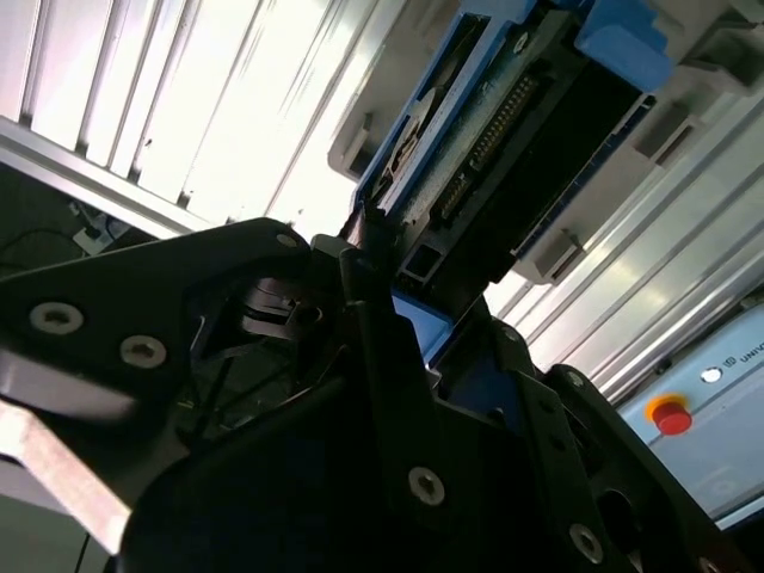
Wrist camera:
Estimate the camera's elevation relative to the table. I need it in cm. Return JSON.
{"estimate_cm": 34.9}
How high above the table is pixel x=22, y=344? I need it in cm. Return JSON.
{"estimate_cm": 30.3}
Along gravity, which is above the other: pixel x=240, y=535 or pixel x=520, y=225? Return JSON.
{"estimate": "pixel x=240, y=535"}
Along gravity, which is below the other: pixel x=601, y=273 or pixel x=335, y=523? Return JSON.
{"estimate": "pixel x=601, y=273"}
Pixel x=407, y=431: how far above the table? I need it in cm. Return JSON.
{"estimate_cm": 29.9}
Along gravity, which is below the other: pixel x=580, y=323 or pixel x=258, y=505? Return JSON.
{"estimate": "pixel x=580, y=323"}
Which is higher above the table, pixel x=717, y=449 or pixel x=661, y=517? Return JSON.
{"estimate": "pixel x=661, y=517"}
